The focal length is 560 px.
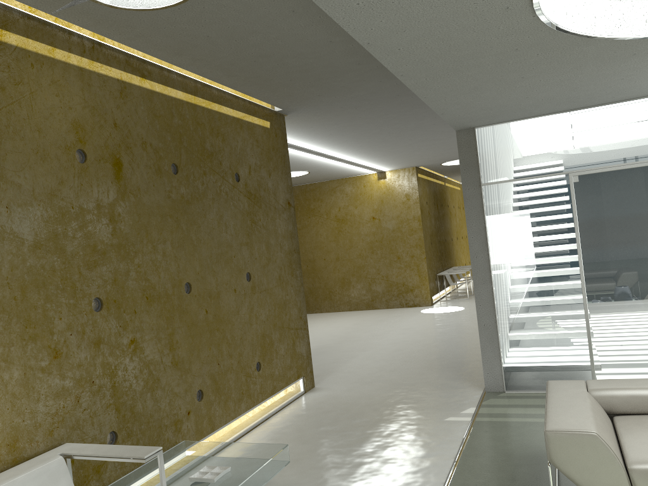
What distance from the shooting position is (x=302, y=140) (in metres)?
8.47

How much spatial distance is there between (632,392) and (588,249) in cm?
213

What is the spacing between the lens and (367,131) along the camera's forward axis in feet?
27.6

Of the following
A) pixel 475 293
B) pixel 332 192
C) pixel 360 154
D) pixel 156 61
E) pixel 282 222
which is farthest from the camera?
pixel 332 192

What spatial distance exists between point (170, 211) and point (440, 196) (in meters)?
12.1

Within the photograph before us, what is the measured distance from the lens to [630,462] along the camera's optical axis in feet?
9.33

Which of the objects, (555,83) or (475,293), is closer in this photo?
(555,83)

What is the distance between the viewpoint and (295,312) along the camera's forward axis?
21.3ft

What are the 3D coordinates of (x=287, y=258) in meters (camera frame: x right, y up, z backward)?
(-0.42, -0.18, -6.45)

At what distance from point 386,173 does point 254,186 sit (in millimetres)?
7932

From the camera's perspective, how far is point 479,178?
5.71 m

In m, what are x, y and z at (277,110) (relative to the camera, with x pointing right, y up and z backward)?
(-0.54, 1.55, -6.54)

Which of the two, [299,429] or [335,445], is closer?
[335,445]

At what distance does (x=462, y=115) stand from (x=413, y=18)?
252cm

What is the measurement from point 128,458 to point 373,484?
1704mm

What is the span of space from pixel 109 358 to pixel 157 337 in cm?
50

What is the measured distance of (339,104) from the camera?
21.6 feet

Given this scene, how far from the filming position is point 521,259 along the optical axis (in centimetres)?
558

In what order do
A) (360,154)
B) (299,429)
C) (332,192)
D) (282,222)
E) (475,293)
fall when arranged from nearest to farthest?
(299,429), (475,293), (282,222), (360,154), (332,192)

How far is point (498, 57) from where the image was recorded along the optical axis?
3437mm

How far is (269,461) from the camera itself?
12.2 ft

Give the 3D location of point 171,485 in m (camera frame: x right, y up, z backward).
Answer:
(-0.95, -1.50, -3.48)

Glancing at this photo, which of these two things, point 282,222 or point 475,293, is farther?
point 282,222
